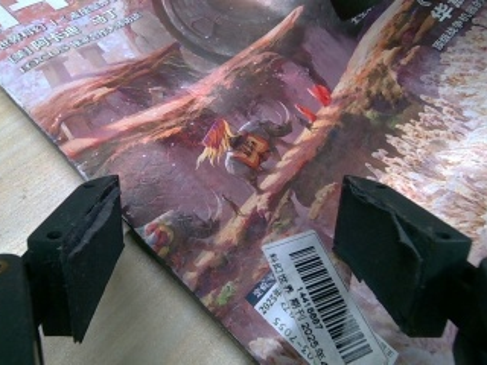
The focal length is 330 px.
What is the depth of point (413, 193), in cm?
11.1
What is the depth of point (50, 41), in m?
0.151
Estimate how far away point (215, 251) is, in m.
0.109
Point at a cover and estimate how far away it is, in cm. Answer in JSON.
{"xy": [227, 101], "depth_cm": 14.2}
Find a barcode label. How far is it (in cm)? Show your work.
Location: (335, 330)
Edges: (295, 321), (345, 292)
Span in pixels = √((345 − 295)² + (321 − 292)²) = 58 px
Physical span ≈ 1.7 cm
Distance from the camera = focal length × physical span ÷ span in pixels = 330 × 1.7 ÷ 58 = 9.7 cm
